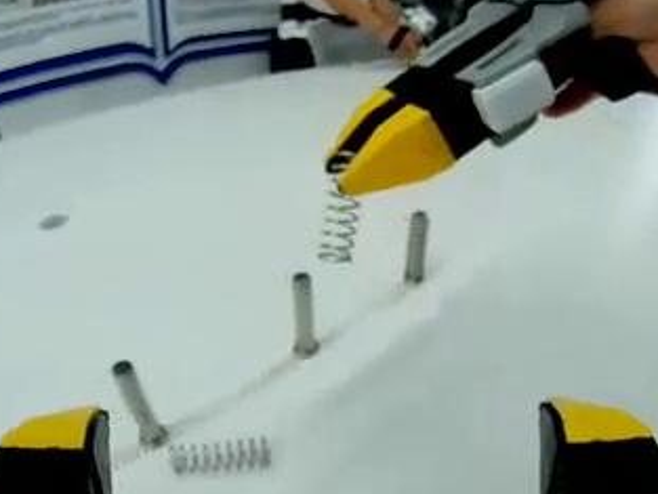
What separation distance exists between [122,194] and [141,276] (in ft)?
0.654

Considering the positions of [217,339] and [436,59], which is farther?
[217,339]

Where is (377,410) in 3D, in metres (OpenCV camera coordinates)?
(0.028, 0.095, 0.244)

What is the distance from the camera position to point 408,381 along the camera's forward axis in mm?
262

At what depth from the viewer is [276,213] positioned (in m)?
0.459

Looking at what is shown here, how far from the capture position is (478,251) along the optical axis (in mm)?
388

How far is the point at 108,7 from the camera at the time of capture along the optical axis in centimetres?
175.8

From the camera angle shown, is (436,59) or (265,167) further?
(265,167)

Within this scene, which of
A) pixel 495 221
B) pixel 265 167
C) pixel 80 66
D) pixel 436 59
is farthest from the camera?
pixel 80 66

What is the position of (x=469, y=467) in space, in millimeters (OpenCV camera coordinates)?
(74, 118, 206)

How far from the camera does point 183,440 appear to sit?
0.733ft

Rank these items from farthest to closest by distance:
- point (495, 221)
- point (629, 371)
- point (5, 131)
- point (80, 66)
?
point (80, 66), point (5, 131), point (495, 221), point (629, 371)

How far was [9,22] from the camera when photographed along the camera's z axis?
1.443 metres

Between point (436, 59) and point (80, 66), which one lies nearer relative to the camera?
point (436, 59)

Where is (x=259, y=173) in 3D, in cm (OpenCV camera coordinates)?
(-8.9, -9.4, 56.0)

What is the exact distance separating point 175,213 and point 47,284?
0.165 m

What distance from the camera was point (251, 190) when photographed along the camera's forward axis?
514 mm

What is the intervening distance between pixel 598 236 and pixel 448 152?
0.324m

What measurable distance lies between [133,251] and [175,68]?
2.112 meters

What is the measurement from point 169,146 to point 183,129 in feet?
0.314

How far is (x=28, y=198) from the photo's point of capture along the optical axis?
1.651 feet

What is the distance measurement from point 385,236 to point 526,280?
0.450ft

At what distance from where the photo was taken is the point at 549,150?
636 millimetres
